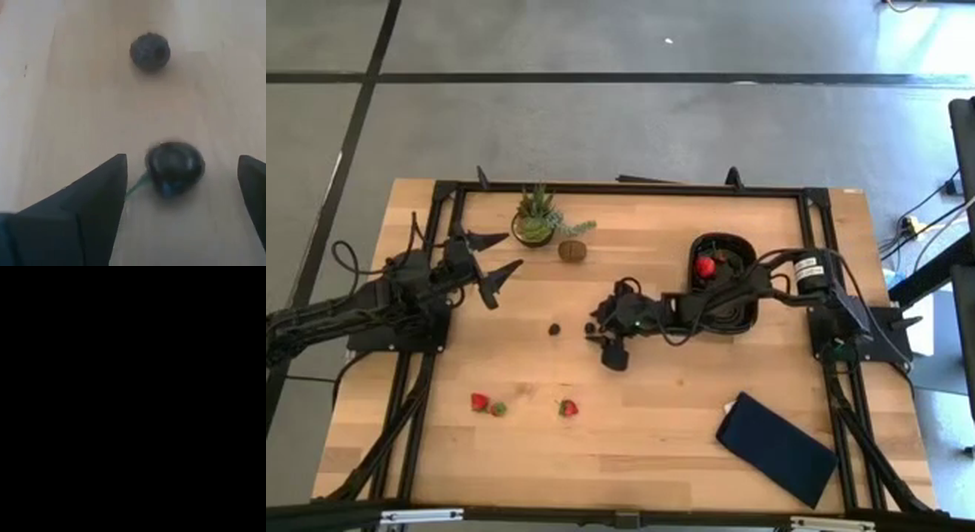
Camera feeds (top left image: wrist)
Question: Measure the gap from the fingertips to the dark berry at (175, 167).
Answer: The gap is 17 millimeters.

